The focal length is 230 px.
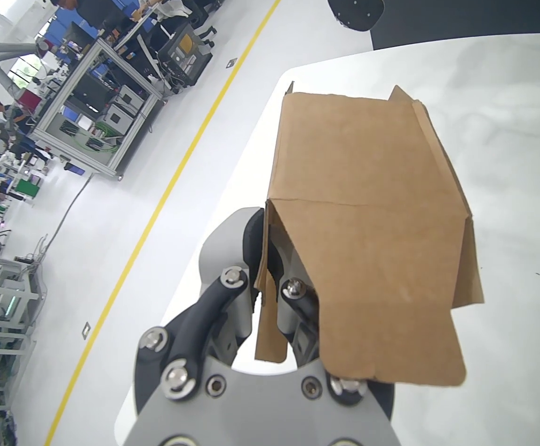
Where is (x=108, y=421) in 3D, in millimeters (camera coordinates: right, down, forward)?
(-1113, 1368, 1369)

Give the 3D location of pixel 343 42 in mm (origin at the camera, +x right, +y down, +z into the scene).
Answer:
(522, -1286, 1582)

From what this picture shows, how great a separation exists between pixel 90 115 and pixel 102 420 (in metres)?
3.16

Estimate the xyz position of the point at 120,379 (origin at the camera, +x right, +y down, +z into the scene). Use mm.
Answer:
(-1046, 1097, 1445)

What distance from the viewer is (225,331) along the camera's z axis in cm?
8.2

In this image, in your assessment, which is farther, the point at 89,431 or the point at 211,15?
the point at 211,15

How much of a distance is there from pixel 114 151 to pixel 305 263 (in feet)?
10.38

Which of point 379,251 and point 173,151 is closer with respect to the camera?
point 379,251

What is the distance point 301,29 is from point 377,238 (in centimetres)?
247.1

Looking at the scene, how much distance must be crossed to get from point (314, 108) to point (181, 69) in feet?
9.84

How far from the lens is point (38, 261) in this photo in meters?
3.14

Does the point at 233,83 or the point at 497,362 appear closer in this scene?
the point at 497,362

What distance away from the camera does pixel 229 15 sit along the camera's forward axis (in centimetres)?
291.3

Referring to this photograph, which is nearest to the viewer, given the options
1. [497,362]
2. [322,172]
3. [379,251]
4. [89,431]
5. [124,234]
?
[379,251]

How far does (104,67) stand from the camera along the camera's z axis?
9.742ft

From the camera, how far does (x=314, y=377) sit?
0.06m

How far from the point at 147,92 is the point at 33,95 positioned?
3.743 feet

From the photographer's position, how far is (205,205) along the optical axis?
1634 millimetres

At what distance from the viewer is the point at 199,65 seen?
2.56 metres

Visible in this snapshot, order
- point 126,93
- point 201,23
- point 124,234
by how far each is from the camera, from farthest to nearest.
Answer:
1. point 201,23
2. point 126,93
3. point 124,234

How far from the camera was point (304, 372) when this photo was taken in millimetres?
61

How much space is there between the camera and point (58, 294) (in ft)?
7.92

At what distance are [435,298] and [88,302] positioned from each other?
8.952 feet
